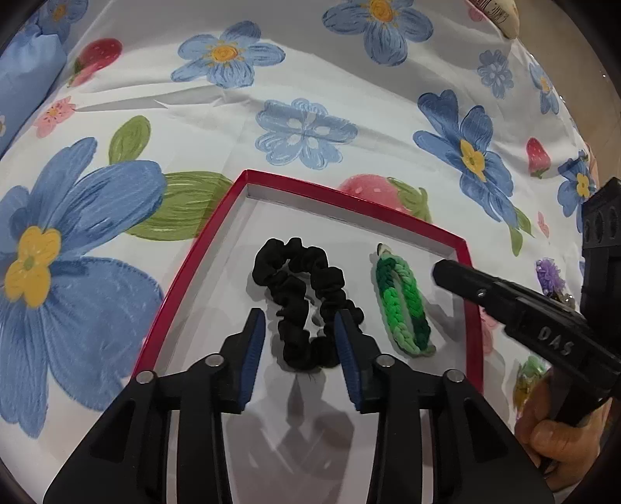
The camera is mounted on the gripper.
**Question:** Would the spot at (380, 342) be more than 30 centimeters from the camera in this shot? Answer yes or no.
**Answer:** no

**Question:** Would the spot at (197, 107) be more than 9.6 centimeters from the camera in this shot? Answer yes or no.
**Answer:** yes

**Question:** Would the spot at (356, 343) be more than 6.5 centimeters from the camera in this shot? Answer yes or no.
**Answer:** yes

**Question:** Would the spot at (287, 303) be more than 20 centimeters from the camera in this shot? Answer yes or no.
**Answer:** no

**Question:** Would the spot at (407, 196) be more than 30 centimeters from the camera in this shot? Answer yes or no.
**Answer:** no

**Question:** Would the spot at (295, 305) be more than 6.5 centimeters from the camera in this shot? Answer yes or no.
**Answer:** yes

